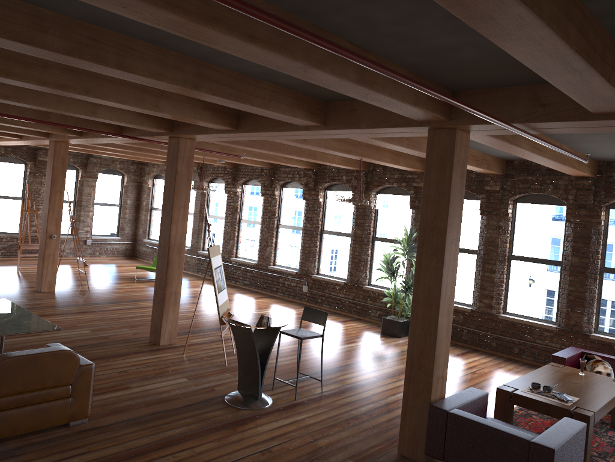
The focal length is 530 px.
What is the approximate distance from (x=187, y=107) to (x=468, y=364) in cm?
582

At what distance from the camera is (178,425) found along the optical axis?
5.20m

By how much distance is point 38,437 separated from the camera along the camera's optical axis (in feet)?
15.4

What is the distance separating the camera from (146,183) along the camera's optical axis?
680 inches

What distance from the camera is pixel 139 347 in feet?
25.1

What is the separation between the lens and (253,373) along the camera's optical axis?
5.92m

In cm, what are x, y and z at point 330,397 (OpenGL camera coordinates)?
(27, -228, -637)

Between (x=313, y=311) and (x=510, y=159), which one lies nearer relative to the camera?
(x=313, y=311)

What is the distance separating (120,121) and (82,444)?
13.5ft

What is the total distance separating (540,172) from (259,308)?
6125 mm

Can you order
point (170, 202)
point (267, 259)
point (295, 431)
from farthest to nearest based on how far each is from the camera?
point (267, 259) → point (170, 202) → point (295, 431)

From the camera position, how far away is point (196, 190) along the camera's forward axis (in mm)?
11427

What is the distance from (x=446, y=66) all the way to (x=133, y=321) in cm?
719

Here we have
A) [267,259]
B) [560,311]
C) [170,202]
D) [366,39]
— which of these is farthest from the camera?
[267,259]

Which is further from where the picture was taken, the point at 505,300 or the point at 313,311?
the point at 505,300

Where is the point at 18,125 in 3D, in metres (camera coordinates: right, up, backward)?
(-4.83, 1.35, -8.91)

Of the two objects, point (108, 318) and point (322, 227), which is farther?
point (322, 227)

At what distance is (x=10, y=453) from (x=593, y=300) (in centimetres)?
802

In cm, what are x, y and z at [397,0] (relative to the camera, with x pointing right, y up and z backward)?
(48, 111, -286)

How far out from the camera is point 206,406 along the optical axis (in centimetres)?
573

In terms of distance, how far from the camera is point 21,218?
13215 mm

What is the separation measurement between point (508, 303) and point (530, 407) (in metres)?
4.26

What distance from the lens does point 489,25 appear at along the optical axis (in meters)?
2.38
